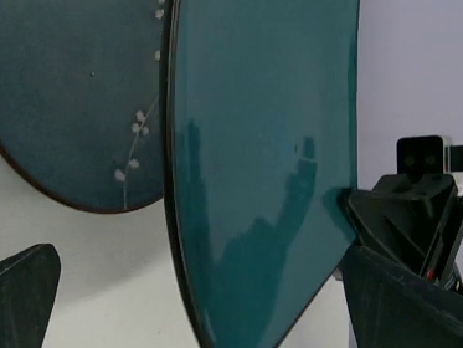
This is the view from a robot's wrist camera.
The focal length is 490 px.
[request] Say the depth of the dark teal plate @ <257, 80>. (Unit: centimetres)
[reply] 19.8
[request] Operator question: is the dark teal plate @ <257, 80> on the right of the gripper?
[reply] yes
